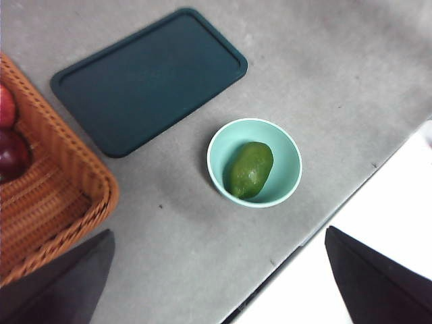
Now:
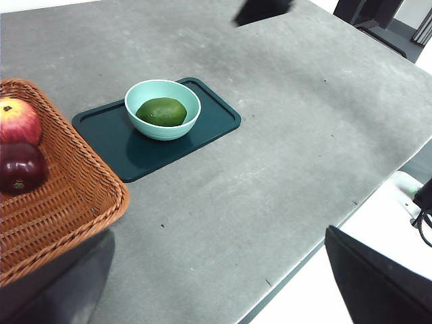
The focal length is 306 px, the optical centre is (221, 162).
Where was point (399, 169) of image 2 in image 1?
[430, 118]
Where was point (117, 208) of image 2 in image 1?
[105, 205]
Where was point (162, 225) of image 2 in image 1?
[160, 206]
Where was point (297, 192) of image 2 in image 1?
[309, 156]
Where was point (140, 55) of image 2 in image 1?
out of view
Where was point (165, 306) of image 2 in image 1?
[166, 293]
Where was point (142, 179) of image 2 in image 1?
[135, 152]
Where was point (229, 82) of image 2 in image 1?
[235, 10]
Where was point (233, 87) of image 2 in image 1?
[240, 16]
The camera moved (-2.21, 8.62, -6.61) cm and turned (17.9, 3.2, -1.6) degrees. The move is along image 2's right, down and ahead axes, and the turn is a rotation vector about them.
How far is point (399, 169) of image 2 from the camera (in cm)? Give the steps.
Match in image 1: (430, 118)
Lens distortion: small
Without the rotation = (430, 118) rotated by (-17.9, -3.2, 1.6) degrees = (407, 220)
Parallax in y = 220 - 169 = 51 px
Pixels from centre = 220 - 162 = 58 px
Depth = (focal length × move down - pixels from centre × move ahead) / parallax = (306 × 8.62 - 58 × (-6.61)) / 51 = (2637.72 - (-383.38)) / 51 = 3021.1 / 51 = 59.2 cm
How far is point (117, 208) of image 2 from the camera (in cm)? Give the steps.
Match in image 1: (105, 205)
Lens distortion: small
Without the rotation = (105, 205) rotated by (-17.9, -3.2, 1.6) degrees = (69, 309)
Parallax in y = 309 - 208 = 101 px
Pixels from centre = 309 - 162 = 147 px
Depth = (focal length × move down - pixels from centre × move ahead) / parallax = (306 × 8.62 - 147 × (-6.61)) / 101 = (2637.72 - (-971.67)) / 101 = 3609.39 / 101 = 35.7 cm
